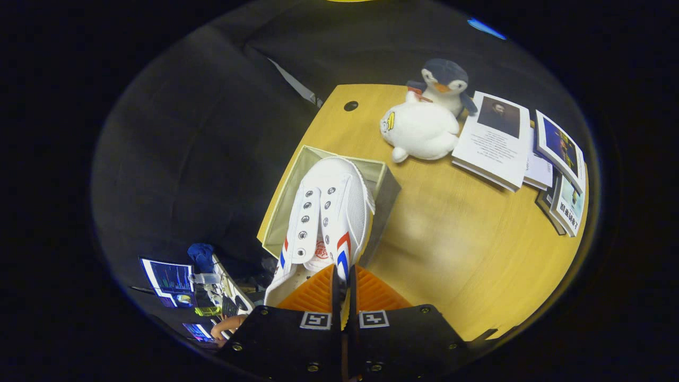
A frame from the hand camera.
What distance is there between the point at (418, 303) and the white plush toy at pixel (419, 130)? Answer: roughly 447 mm
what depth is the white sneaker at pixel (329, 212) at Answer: roughly 151 mm
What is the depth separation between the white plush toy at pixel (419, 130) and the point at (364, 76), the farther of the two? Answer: roughly 222 mm
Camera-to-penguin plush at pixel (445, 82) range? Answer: roughly 222 mm
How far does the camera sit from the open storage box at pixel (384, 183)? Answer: roughly 280 mm
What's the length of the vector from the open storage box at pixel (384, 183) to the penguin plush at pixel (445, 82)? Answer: roughly 273 mm
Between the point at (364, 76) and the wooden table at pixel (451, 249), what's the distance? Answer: roughly 744 mm
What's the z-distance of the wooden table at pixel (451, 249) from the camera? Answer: roughly 318 mm
